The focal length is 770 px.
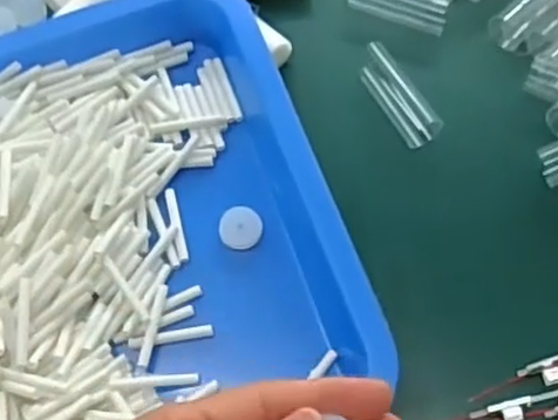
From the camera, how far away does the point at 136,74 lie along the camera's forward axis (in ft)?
1.400

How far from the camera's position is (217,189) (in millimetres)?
405

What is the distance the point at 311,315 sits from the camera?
37.5 centimetres

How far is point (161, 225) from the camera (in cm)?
39.5

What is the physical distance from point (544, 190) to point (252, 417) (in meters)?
0.206

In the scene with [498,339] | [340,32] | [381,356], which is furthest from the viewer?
[340,32]

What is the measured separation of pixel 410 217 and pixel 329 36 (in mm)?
117

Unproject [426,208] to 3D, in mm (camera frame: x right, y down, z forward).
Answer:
(79, -1, 412)

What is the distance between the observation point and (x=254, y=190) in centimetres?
40.3

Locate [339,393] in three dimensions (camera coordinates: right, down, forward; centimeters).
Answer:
(2.1, 6.5, 27.2)

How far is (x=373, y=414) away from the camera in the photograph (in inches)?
10.66

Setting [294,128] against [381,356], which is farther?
[294,128]

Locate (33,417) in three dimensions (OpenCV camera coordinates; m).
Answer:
(-0.109, 0.092, 0.343)

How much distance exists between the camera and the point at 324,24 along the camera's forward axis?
45.0 cm

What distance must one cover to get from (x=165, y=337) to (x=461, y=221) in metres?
0.163

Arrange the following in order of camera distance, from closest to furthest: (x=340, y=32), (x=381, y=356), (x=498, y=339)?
(x=381, y=356)
(x=498, y=339)
(x=340, y=32)

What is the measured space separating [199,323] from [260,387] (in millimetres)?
107

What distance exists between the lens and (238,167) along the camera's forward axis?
408mm

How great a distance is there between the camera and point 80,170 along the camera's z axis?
1.284 ft

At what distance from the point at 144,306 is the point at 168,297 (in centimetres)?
1.3

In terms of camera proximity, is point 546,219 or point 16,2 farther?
point 16,2

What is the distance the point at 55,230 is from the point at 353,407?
0.598 feet

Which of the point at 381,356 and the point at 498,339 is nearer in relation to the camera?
the point at 381,356
